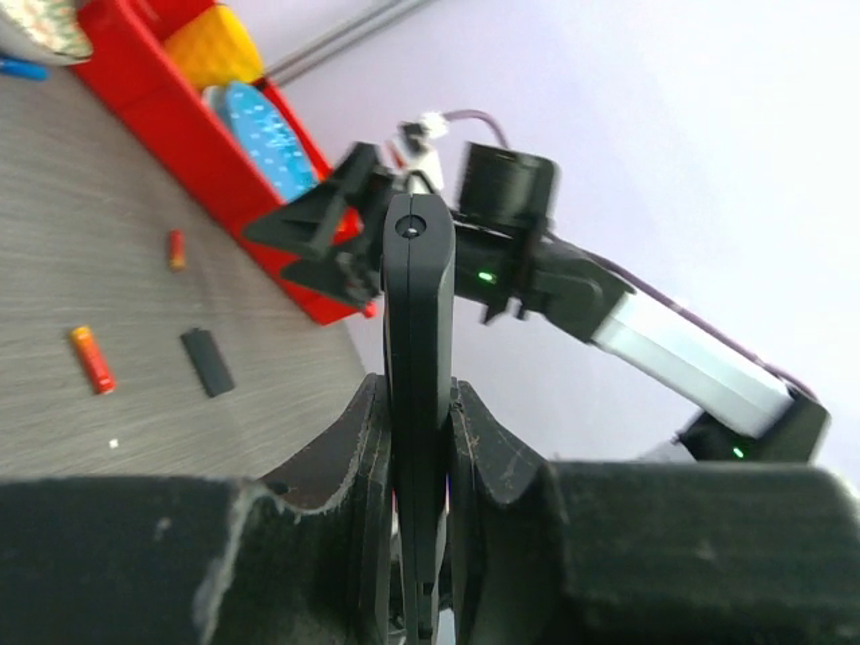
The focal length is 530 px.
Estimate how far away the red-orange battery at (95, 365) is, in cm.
32.1
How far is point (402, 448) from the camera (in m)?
0.11
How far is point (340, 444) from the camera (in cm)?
9.2
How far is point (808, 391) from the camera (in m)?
0.48
